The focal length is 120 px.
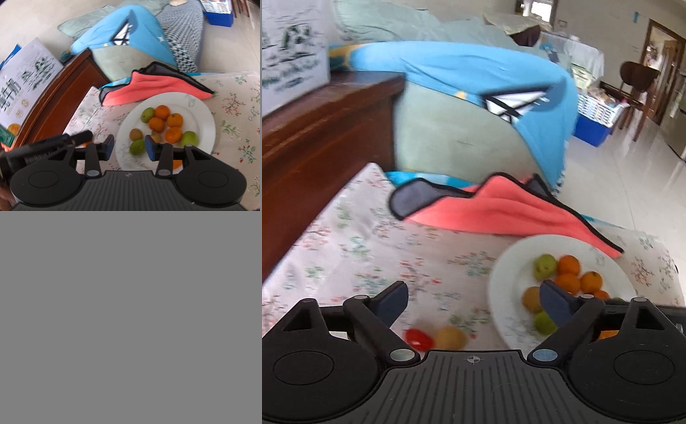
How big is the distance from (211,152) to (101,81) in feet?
1.578

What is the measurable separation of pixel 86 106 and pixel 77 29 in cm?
55.4

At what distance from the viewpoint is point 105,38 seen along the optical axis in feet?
1.122

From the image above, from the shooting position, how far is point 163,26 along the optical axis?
497 millimetres

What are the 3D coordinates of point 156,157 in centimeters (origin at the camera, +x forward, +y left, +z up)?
(9.2, -2.4, -4.0)

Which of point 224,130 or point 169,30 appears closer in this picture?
point 224,130

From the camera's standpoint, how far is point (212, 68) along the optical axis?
652 mm

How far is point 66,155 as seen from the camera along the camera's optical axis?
7.0 cm

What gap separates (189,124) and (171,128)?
43 millimetres

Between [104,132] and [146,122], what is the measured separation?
0.430 feet

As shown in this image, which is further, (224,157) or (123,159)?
(123,159)

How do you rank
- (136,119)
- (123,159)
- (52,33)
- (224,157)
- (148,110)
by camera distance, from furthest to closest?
1. (52,33)
2. (136,119)
3. (148,110)
4. (123,159)
5. (224,157)

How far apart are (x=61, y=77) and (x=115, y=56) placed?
0.670 ft

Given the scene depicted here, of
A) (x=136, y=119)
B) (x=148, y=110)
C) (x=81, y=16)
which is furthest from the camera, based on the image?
(x=81, y=16)

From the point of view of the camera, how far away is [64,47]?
65.5 centimetres

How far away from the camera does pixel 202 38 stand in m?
0.724

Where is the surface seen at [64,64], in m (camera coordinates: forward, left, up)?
(0.510, 0.314, 0.223)

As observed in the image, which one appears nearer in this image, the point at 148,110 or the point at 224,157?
the point at 224,157

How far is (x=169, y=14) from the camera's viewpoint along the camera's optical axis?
27.11 inches

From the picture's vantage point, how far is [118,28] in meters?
0.292

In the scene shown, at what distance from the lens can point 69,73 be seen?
15.27 inches

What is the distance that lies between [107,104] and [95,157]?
1.048ft

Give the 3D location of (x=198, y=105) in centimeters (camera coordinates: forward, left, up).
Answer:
(20.7, -13.6, 0.7)
